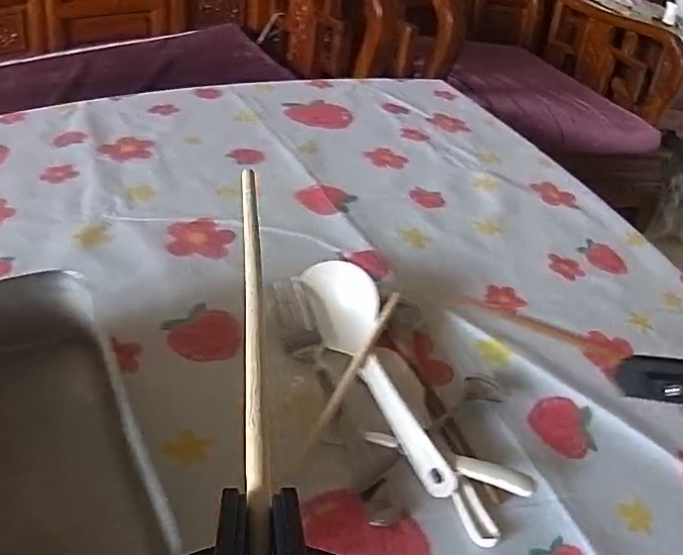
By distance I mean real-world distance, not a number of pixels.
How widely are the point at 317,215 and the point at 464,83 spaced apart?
0.733 meters

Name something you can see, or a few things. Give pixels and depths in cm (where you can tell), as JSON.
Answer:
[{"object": "metal tray", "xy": [24, 436], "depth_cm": 29.3}, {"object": "pale chopstick", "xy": [253, 326]}]

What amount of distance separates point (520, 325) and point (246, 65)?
2.708 ft

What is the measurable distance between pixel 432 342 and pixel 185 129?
360 mm

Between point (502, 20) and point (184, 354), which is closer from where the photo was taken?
point (184, 354)

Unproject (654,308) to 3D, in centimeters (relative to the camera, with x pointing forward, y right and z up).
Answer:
(49.8, 28.3, -2.0)

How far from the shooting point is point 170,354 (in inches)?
14.27

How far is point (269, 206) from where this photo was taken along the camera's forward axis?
0.511 m

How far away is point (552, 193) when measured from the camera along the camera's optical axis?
24.86 inches

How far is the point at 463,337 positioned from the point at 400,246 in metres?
0.107

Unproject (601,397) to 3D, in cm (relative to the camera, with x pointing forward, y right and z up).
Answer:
(39.6, 18.4, -7.9)

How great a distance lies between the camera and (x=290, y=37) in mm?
1127

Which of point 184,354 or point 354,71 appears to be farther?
point 354,71

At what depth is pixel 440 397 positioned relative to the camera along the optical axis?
36.3 cm

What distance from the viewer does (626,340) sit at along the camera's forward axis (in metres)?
0.454

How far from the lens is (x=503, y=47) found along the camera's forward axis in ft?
5.000

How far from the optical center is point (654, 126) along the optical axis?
4.225ft

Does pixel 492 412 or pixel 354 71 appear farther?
pixel 354 71
